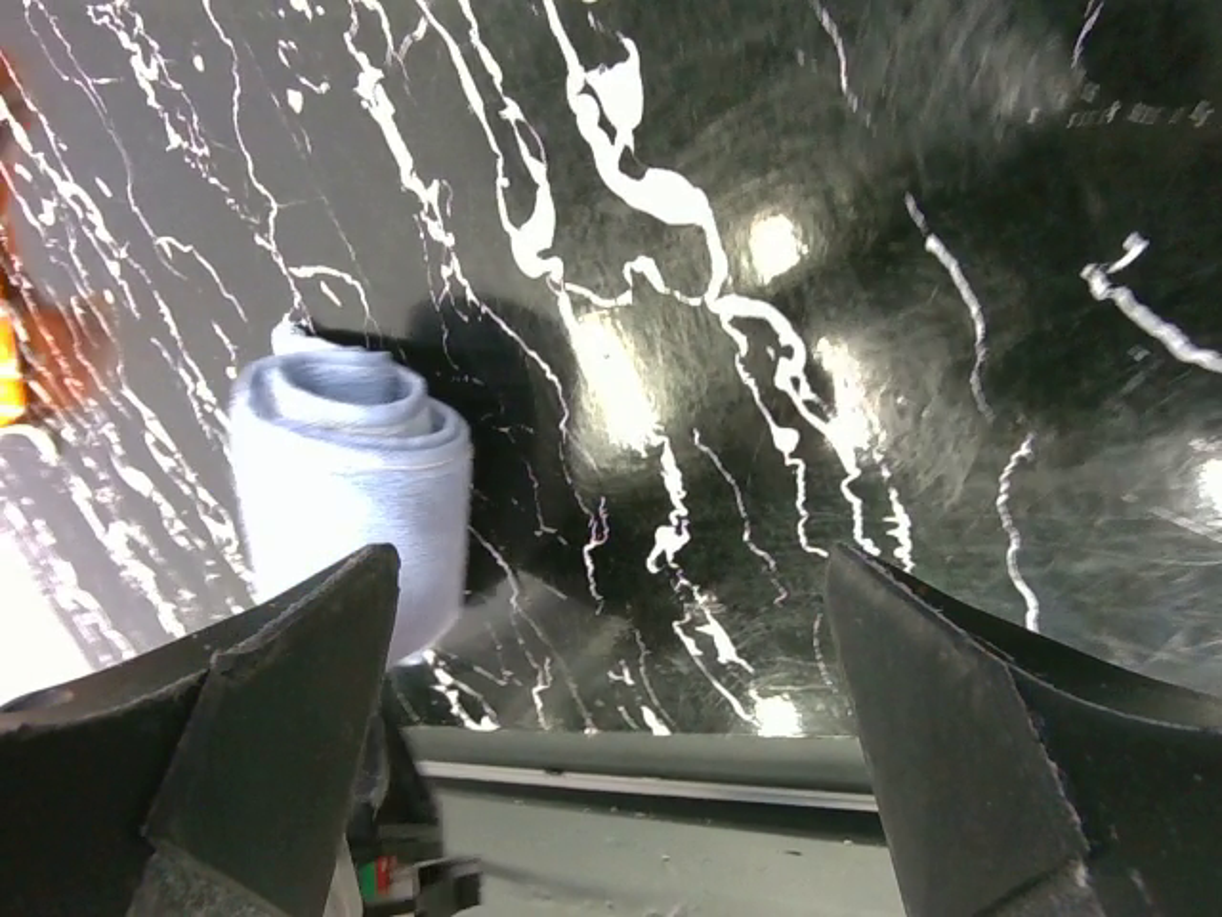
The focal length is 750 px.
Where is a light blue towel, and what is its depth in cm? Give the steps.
Pixel: (350, 459)
Edge pixels: (235, 487), (469, 501)
Size in pixels = sqrt((469 - 235)^2 + (501 - 487)^2) = 234 px
Real size ≈ 7.4 cm
Distance = focal length * real size / size in pixels = 750 * 7.4 / 234 = 23.7 cm
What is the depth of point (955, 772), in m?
0.09
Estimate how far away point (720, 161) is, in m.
0.18
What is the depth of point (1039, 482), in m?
0.17
